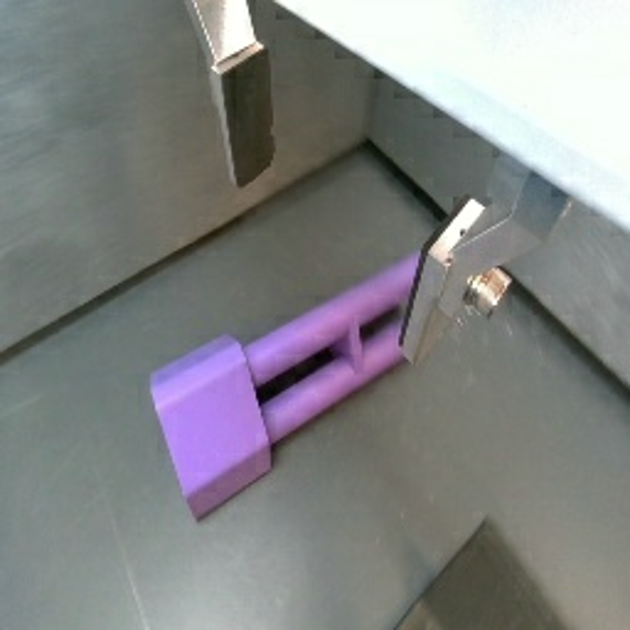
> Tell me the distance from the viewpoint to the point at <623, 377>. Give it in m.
0.209 m
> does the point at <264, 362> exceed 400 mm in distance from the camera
No
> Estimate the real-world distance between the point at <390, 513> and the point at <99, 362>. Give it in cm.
17.5 cm
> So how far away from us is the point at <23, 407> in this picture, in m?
0.211 m
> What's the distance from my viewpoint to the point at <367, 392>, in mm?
217 mm
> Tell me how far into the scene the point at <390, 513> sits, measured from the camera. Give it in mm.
187 mm
